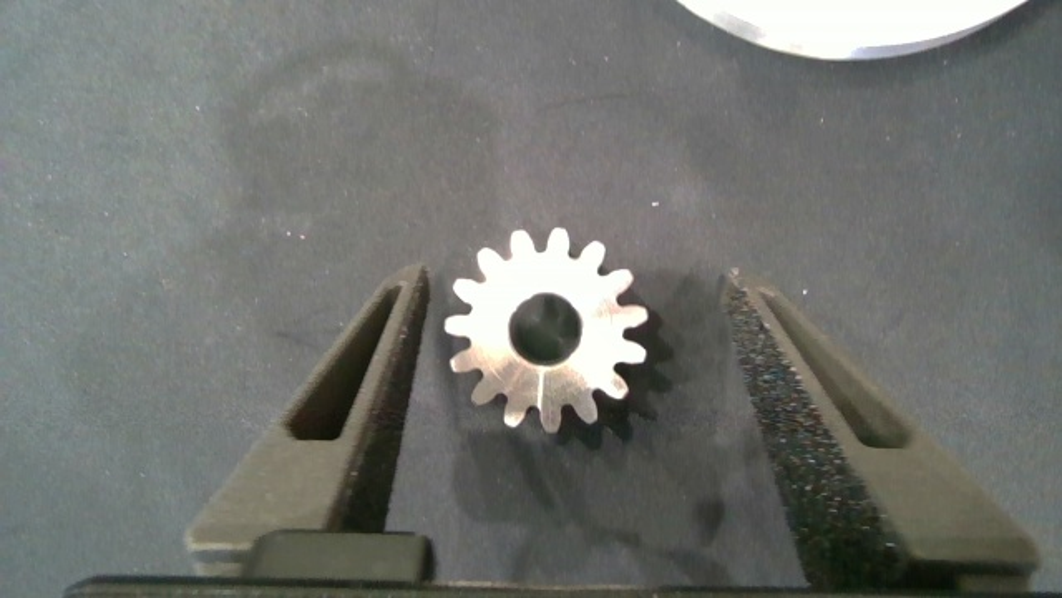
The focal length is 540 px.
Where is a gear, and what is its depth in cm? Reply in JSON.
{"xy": [543, 289], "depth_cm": 11.8}
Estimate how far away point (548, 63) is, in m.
0.138
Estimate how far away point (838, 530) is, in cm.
7.6
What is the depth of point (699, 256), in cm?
13.5
